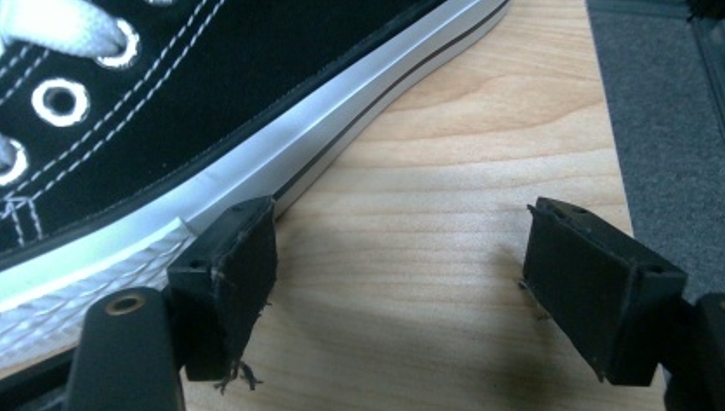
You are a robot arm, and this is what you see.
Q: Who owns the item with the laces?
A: I can't tell from the photo who owns it.
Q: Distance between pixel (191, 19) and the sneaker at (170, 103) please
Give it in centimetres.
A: 2 cm.
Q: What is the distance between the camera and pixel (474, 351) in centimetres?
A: 10 cm.
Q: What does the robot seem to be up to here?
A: Possibly handling a shoe
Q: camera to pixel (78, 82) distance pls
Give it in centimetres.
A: 8 cm.
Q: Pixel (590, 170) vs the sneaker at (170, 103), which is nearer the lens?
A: The sneaker at (170, 103).
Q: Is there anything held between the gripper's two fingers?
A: No, nothing between them
